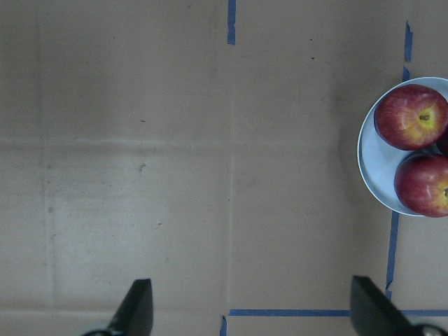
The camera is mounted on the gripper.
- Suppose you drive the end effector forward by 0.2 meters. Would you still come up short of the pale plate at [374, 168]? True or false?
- True
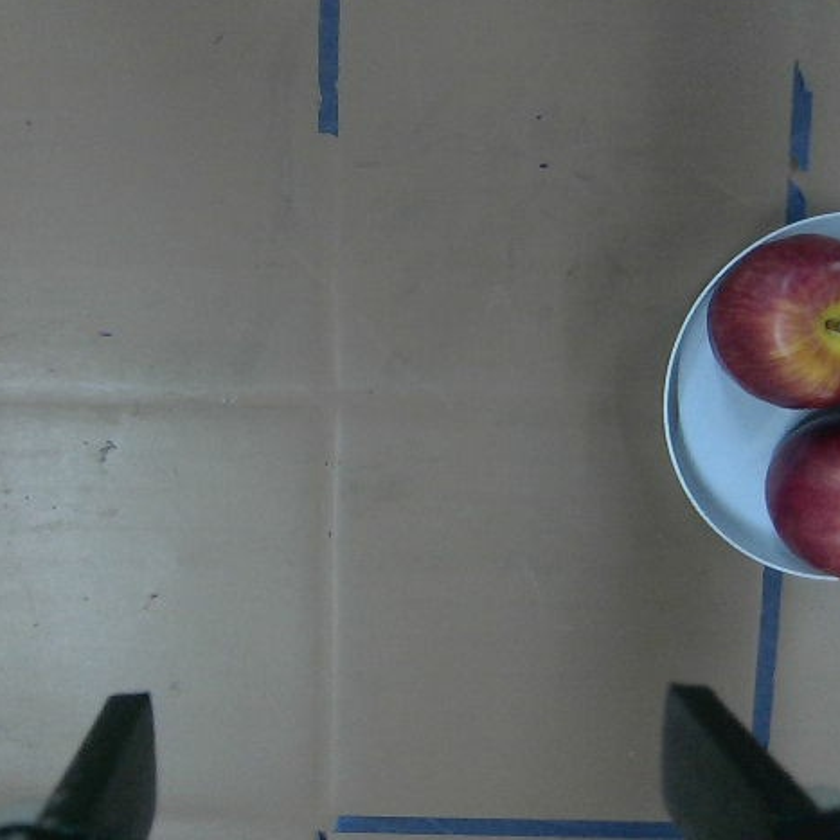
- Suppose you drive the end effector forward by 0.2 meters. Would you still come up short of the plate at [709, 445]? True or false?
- True
